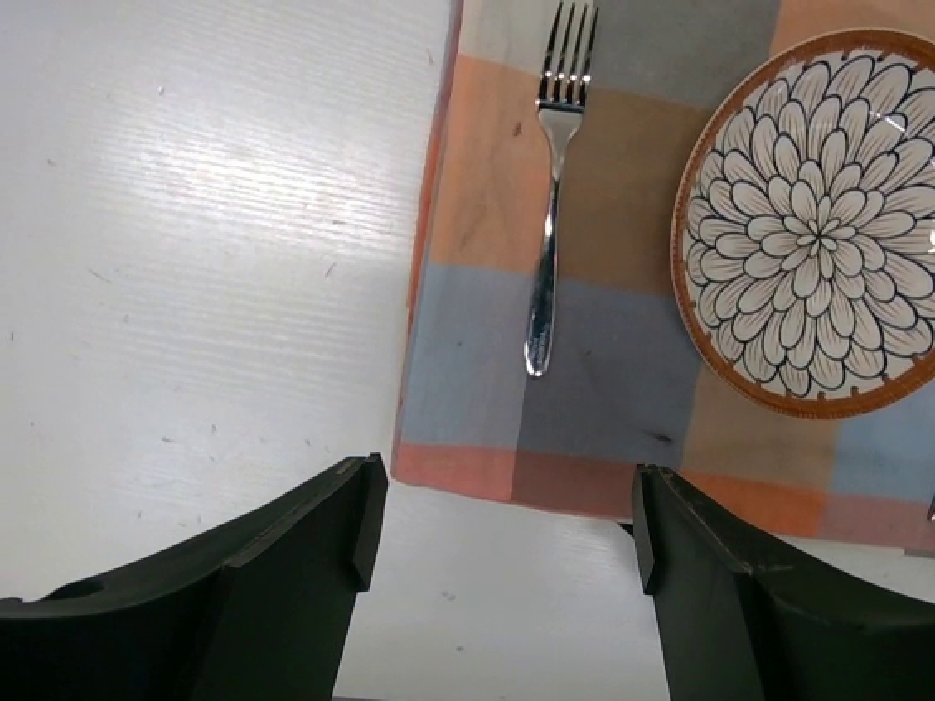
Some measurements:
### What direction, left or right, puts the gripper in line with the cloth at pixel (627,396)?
right

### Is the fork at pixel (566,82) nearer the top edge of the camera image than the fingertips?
yes

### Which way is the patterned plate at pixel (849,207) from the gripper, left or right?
right

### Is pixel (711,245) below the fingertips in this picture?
no

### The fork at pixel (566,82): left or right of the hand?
right

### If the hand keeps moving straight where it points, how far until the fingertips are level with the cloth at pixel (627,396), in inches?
about 6.7 inches

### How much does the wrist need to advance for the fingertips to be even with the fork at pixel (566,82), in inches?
about 10.3 inches

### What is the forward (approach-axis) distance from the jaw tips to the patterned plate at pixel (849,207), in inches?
about 9.7 inches

